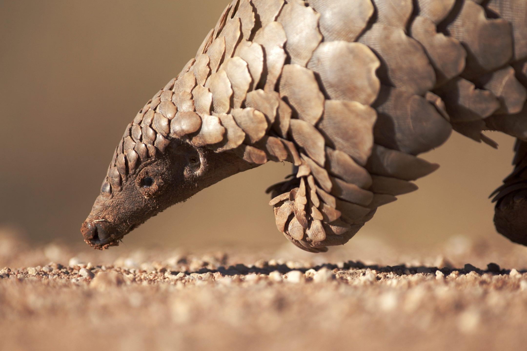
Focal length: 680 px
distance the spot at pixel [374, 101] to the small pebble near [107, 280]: 18.3 cm
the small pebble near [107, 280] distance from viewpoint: 38.7 cm
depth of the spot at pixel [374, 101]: 38.6 cm
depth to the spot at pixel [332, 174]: 40.5 cm
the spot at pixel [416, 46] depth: 38.3 cm
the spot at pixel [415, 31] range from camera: 38.5 cm
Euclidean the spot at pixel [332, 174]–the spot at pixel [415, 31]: 9.5 cm
